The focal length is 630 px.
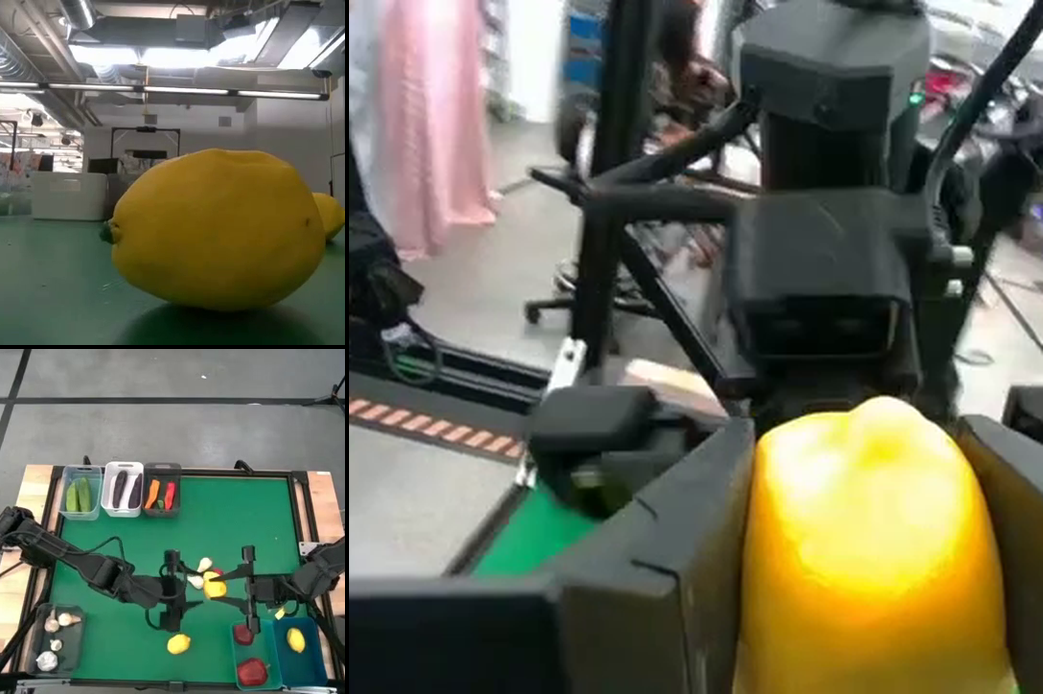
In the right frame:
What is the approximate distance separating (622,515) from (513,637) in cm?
3.5

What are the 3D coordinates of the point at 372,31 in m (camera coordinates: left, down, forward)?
(1.262, -1.249, 2.676)

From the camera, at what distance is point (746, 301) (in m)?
0.179

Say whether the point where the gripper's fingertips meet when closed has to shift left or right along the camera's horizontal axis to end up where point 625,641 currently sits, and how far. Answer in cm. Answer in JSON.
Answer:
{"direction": "left", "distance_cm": 3.2}

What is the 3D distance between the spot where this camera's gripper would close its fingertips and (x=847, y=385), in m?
0.093

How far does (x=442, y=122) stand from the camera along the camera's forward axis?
3092 millimetres

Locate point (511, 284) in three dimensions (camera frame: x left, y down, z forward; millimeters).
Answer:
(813, -282, 2969)

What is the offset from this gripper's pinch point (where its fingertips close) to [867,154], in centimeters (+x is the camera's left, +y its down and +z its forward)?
(-3.0, -8.2, 9.4)

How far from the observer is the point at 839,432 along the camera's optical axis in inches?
3.62

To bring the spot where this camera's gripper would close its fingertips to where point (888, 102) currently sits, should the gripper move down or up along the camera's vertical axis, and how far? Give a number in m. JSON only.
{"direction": "up", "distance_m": 0.093}

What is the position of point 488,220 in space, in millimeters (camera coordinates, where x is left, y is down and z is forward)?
(1101, -683, 3581)

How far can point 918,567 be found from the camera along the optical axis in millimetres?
76

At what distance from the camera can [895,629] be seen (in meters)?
0.074

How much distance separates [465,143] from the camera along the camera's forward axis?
331.3 cm

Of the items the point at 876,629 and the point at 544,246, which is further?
the point at 544,246

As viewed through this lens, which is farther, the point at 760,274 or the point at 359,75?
the point at 359,75

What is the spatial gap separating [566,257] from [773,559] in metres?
3.374

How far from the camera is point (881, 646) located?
0.074 meters

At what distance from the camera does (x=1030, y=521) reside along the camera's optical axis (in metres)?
0.072

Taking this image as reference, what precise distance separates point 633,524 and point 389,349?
0.699 m

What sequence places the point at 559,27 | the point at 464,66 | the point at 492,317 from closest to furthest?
the point at 492,317 < the point at 464,66 < the point at 559,27

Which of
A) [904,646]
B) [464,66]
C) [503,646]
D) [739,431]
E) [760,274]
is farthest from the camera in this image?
[464,66]

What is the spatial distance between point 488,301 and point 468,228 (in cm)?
88.2

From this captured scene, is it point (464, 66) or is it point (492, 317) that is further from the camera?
point (464, 66)

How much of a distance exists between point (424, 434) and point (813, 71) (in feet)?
6.397

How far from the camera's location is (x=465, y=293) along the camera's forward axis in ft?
9.238

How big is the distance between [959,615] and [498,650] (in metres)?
0.061
